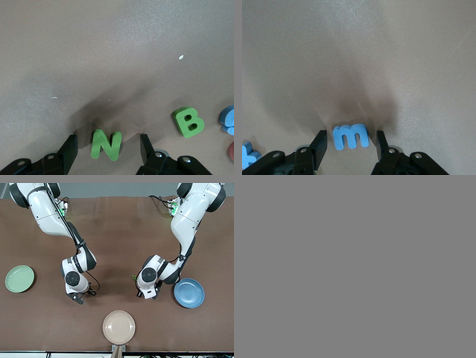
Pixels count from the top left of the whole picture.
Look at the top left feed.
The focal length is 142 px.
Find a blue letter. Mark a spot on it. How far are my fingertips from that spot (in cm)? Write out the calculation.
Where the fingertips would meet: pixel (108, 139), depth ≈ 16.4 cm
Blue letter: pixel (228, 118), depth ≈ 14.5 cm
Forward = object depth − fingertip depth = 14.5 − 16.4 = -1.9 cm
Right of the fingertips ≈ 12.6 cm
Down from the fingertips ≈ -2.8 cm
Straight-line distance = √(forward² + right² + down²) = √((-1.9)² + 12.6² + (-2.8)²) = 13.0 cm
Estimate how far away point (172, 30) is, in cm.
13.5
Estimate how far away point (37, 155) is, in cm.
15.5
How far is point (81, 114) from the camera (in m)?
0.147
